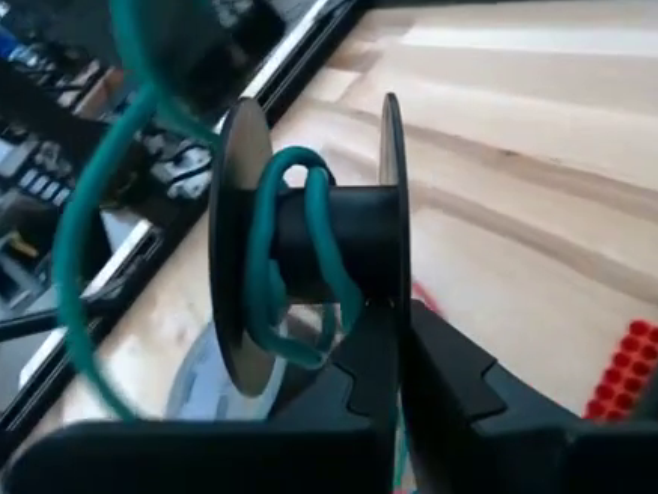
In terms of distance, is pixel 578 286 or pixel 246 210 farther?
pixel 578 286

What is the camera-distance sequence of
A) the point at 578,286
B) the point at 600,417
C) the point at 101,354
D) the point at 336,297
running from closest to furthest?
1. the point at 336,297
2. the point at 600,417
3. the point at 578,286
4. the point at 101,354

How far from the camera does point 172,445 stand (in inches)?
1.37

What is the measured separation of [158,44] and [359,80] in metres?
0.445

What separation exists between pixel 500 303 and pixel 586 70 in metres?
0.179

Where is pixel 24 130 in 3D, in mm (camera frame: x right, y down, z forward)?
(-300, -116, 492)

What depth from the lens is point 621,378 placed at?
20.3 centimetres

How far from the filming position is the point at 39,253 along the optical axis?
2367 millimetres

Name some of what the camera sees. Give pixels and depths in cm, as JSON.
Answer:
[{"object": "spool", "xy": [309, 252], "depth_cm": 11.7}]

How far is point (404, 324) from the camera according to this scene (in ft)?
0.294

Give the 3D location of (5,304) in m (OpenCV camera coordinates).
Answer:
(-1.562, 0.280, 2.420)

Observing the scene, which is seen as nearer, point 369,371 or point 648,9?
point 369,371

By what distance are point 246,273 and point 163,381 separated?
40.8 centimetres

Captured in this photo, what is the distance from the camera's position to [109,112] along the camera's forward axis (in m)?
1.948

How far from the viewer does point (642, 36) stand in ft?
1.000

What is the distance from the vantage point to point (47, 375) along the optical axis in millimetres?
640

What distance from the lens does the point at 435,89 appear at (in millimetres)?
430

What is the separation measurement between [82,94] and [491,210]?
204.9 cm
